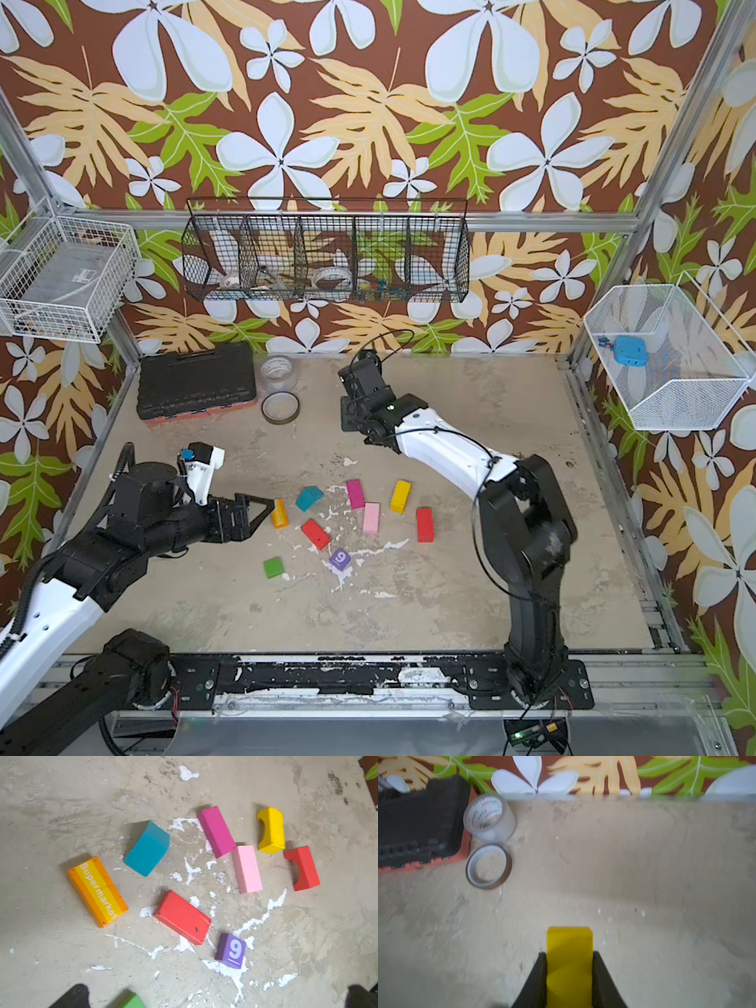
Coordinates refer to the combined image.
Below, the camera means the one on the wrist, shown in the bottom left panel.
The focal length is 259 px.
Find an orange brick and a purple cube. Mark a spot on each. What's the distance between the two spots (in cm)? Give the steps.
Orange brick: pixel (97, 891), depth ≈ 23.8 cm
Purple cube: pixel (231, 950), depth ≈ 30.1 cm
Offset across the image ≈ 14.6 cm
Depth offset = 30.1 - 23.8 = 6.3 cm
Total distance = √(offset across the image² + depth offset²) = √(14.6² + 6.3²) = 15.9 cm
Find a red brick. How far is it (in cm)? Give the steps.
Location: (182, 917)
Edge pixels: (160, 902), (207, 934)
Span in pixels = √((207 - 160)² + (934 - 902)²) = 57 px
Actual span ≈ 6.2 cm
Depth = focal length × actual span / span in pixels = 259 × 6.2 / 57 = 28.2 cm
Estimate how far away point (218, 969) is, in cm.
30.1
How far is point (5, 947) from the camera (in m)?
0.204
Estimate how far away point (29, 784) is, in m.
0.244
